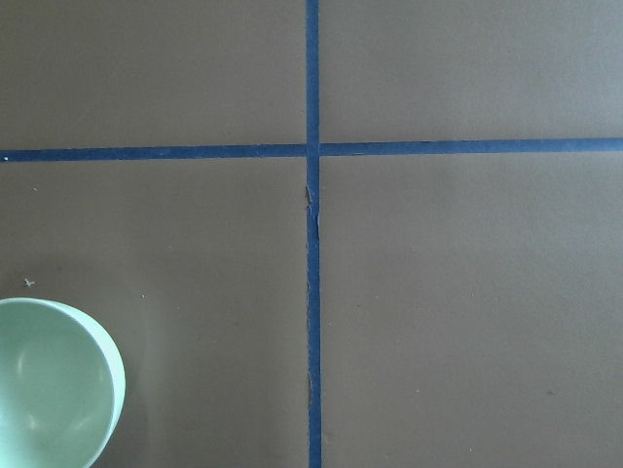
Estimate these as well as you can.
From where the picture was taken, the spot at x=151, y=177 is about 36.4 centimetres away.
